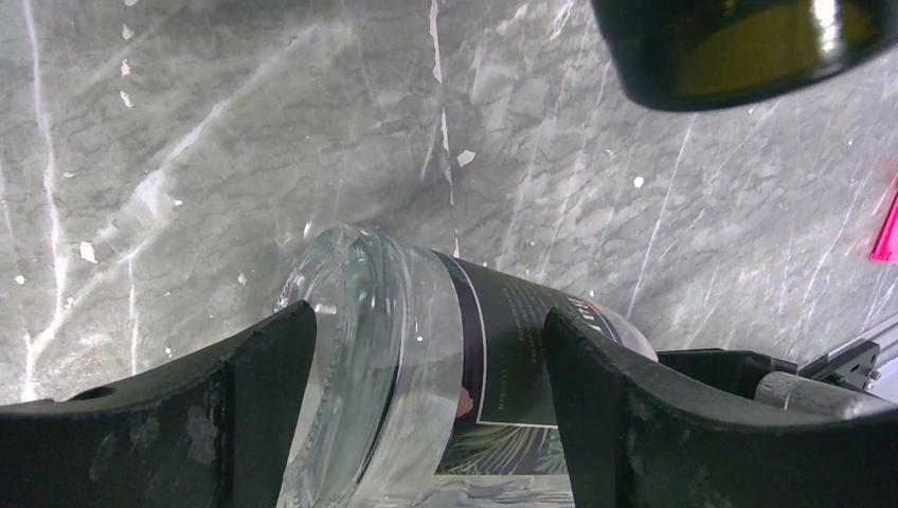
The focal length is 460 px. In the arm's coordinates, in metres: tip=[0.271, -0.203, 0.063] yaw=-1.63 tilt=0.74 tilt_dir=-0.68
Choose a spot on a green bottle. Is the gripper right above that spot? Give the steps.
Green bottle: pixel (705, 53)
Where the gripper would land: (429, 310)
Offset right in the picture ~ -0.016 m, ignoring height (the point only appears right of the landing spot because of the viewpoint)
Offset up in the picture ~ 0.067 m
Picture right, in the arm's axes = (cos(yaw), sin(yaw)) = (cos(-1.63), sin(-1.63)) = (-0.059, -0.998)
Picture up, in the arm's axes = (-sin(yaw), cos(yaw)) = (0.998, -0.059)
Move = offset right * picture right + offset up * picture up = -0.016 * (-0.059, -0.998) + 0.067 * (0.998, -0.059) = (0.068, 0.012) m
Target = tip + move = (0.271, -0.203) + (0.068, 0.012) = (0.339, -0.191) m
Distance to move = sqrt(0.068**2 + 0.012**2) = 0.069 m
Lined up (within 0.02 m)? 0.069 >= 0.02, so no
